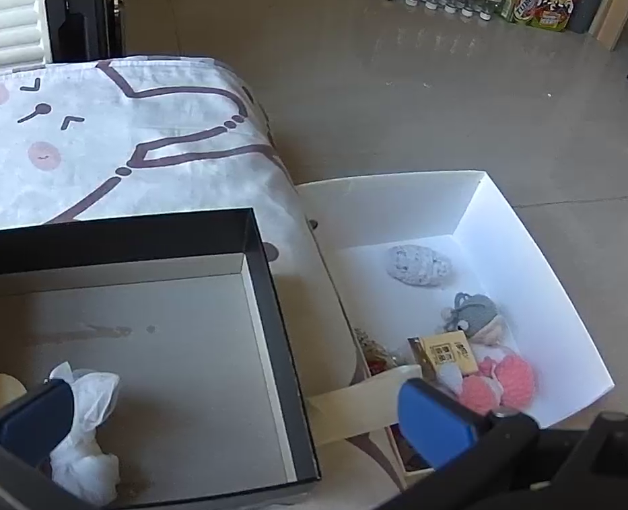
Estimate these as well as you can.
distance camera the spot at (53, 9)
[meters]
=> 0.453m.
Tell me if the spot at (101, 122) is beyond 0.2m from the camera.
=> Yes.
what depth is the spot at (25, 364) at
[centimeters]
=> 28.5cm.
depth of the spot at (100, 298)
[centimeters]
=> 32.8cm.
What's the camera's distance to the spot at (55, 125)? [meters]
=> 0.440m.
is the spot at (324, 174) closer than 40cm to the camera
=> No.
